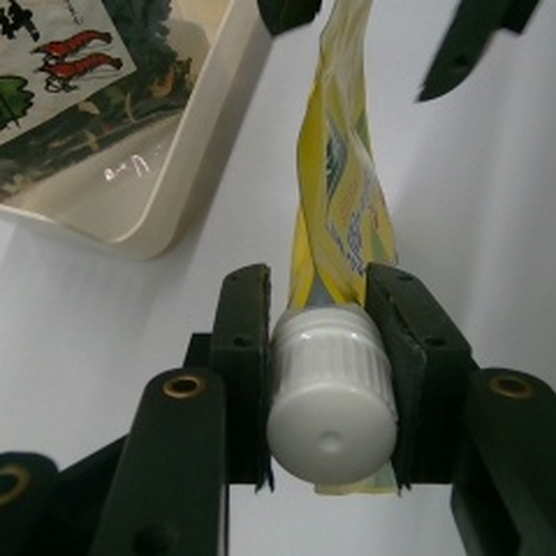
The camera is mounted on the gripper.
Gust hitting the cream divided tray at pixel (119, 198) on its outward-facing side: would it move left or right in the photo?
(A) right
(B) left
A

A crop window starts centred on the image; to move it farther from the cream divided tray at pixel (119, 198), should it slide right or left?
(A) right
(B) left
A

